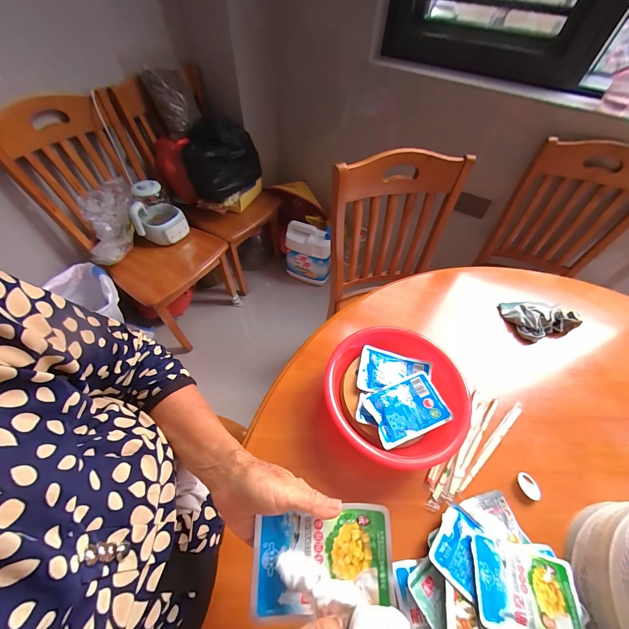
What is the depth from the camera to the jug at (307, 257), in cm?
149.7
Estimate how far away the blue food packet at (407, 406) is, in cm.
44.4
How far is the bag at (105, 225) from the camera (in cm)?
104.6
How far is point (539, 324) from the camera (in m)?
0.595
